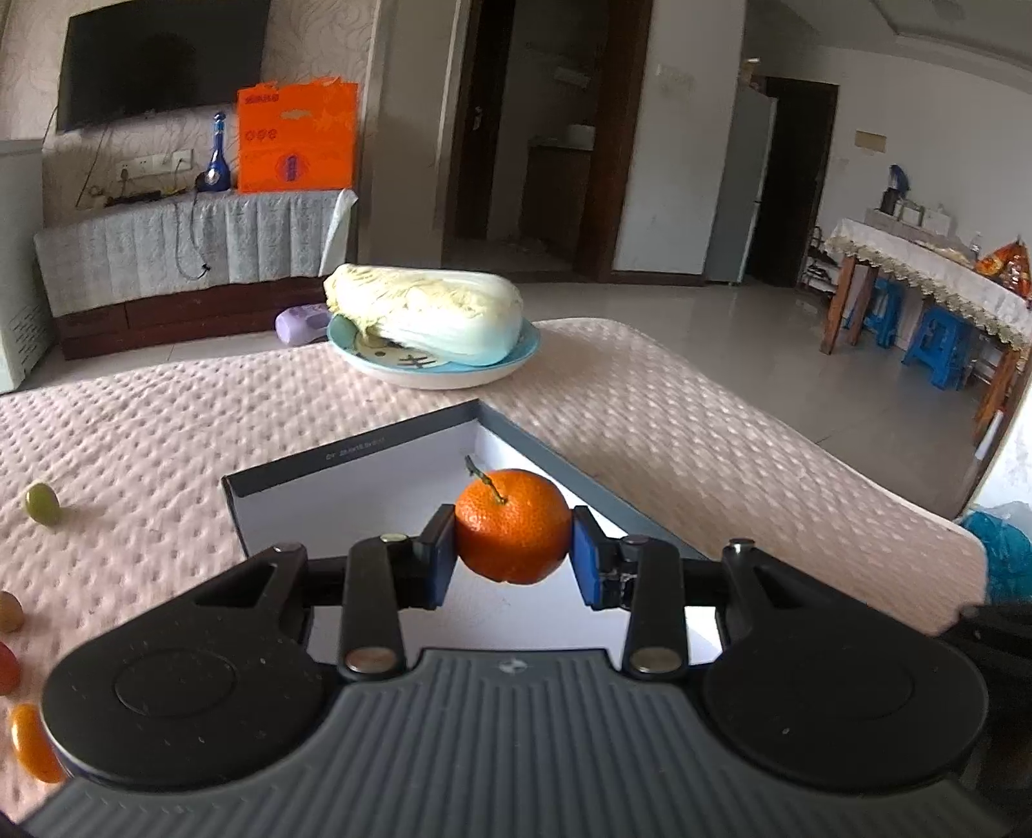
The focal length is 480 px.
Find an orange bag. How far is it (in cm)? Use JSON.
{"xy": [294, 138], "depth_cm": 127.6}
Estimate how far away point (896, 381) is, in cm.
217.9
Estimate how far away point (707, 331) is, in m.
2.308
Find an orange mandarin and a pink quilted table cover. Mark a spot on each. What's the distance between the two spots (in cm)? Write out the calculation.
Orange mandarin: pixel (512, 526), depth ≈ 12.7 cm
Pink quilted table cover: pixel (678, 412), depth ≈ 42.3 cm
Offset in the image plane ≈ 15.2 cm
Depth offset = 42.3 - 12.7 = 29.6 cm
Distance = sqrt(offset in the image plane^2 + depth offset^2) = sqrt(15.2^2 + 29.6^2) = 33.3 cm
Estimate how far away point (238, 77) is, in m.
1.292
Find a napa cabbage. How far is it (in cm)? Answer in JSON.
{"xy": [425, 309], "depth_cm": 41.3}
